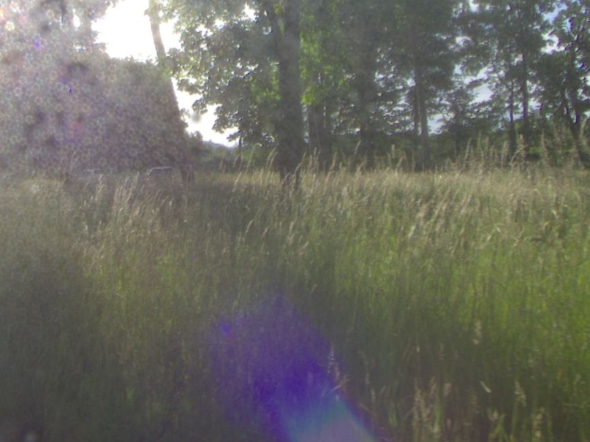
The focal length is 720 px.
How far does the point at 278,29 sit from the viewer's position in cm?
1876

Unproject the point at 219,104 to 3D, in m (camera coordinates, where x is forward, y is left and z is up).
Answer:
(17.91, 1.87, 2.81)

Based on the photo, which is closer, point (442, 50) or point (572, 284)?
point (572, 284)

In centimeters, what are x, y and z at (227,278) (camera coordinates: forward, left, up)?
(490, 47, -38)

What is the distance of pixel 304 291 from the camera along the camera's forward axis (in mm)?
4354

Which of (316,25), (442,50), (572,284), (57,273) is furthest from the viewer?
(442,50)

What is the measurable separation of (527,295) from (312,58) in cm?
1736

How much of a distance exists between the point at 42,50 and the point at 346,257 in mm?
22720

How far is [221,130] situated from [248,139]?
111cm

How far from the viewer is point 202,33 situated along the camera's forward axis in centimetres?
1821

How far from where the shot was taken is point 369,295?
4.46 m

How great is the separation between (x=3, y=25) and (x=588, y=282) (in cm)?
1266

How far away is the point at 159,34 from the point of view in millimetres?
33680

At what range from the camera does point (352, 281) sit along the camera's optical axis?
4286 millimetres

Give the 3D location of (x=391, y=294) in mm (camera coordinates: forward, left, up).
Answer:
(4688, -564, -430)

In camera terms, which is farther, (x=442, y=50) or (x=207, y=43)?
(x=442, y=50)

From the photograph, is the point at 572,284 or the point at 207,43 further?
the point at 207,43

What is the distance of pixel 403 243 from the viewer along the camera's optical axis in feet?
17.5

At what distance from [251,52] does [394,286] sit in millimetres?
13974

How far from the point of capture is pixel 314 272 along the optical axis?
4403 mm

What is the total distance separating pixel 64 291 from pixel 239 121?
16.9m

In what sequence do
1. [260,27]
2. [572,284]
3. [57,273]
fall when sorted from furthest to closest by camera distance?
[260,27] → [57,273] → [572,284]

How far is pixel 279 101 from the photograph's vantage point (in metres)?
20.3
